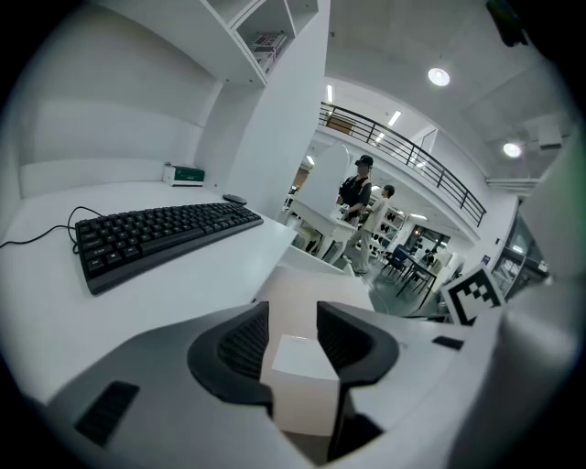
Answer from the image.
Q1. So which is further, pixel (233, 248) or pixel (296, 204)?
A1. Pixel (296, 204).

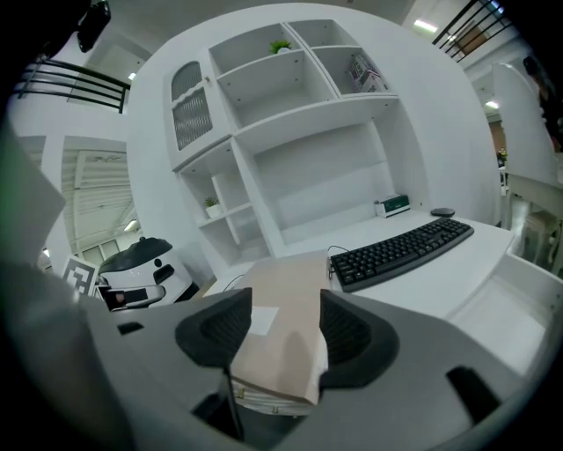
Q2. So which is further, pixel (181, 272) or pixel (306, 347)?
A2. Pixel (181, 272).

